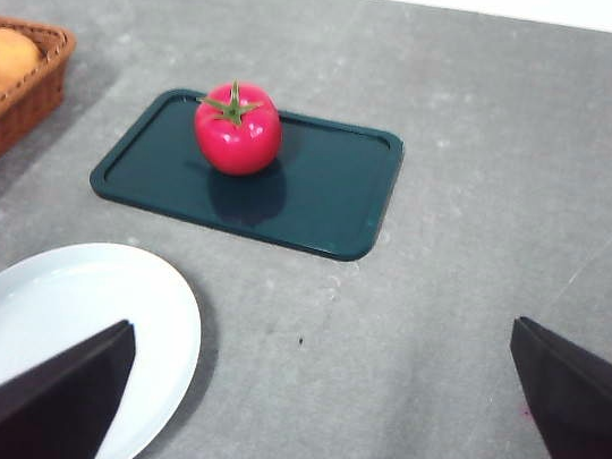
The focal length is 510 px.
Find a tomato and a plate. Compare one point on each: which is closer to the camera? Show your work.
Tomato: pixel (237, 124), depth ≈ 43.3 cm
Plate: pixel (53, 299), depth ≈ 38.5 cm
Compare the depths: 38.5 < 43.3
Closer: plate
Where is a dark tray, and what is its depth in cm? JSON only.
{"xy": [317, 202], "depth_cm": 45.2}
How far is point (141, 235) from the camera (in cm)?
43.3
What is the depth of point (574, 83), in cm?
58.0
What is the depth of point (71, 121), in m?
0.528
